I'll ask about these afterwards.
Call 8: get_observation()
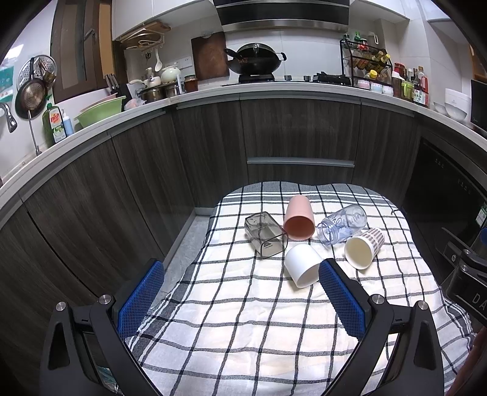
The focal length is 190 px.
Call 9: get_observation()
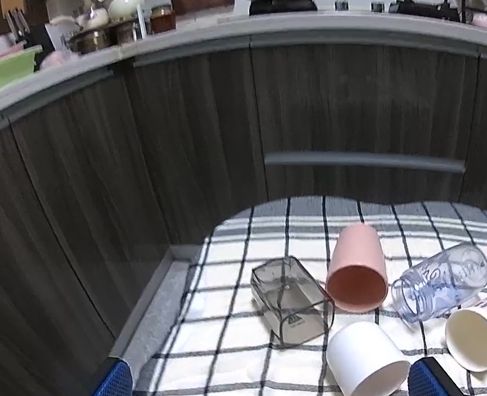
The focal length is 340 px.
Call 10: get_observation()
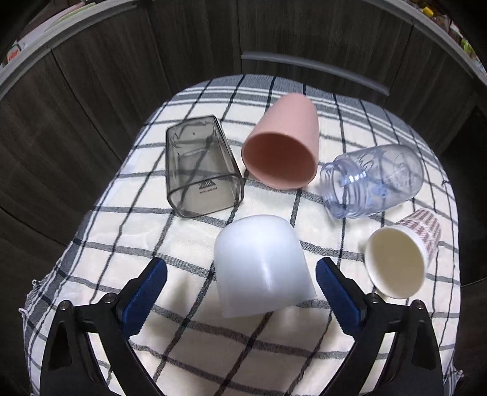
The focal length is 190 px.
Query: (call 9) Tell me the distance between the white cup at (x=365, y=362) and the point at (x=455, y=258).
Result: Approximately 181 mm.
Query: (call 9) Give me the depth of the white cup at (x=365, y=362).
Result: Approximately 239 mm.
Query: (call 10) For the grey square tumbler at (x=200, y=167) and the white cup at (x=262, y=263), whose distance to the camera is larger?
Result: The grey square tumbler.
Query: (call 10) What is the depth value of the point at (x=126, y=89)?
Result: Approximately 508 mm.
